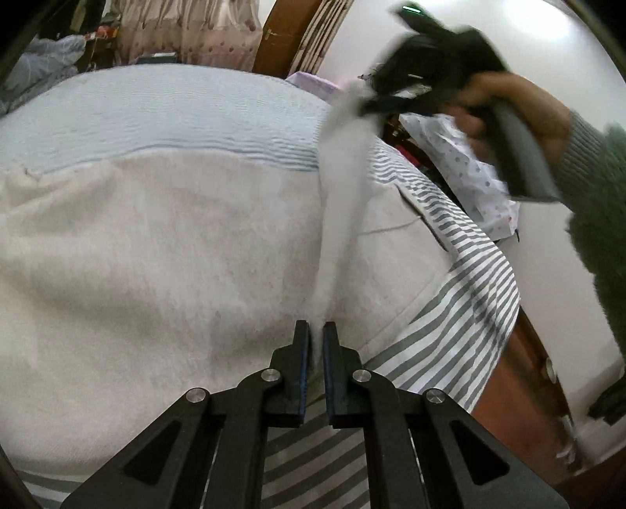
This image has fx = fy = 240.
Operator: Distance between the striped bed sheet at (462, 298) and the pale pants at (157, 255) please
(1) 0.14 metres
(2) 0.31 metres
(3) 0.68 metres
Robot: (2) 0.31 metres
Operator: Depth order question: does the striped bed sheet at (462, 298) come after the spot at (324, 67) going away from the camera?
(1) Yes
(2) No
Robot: (2) No
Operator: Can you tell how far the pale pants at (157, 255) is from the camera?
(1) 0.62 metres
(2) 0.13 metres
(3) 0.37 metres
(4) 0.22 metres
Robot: (2) 0.13 metres
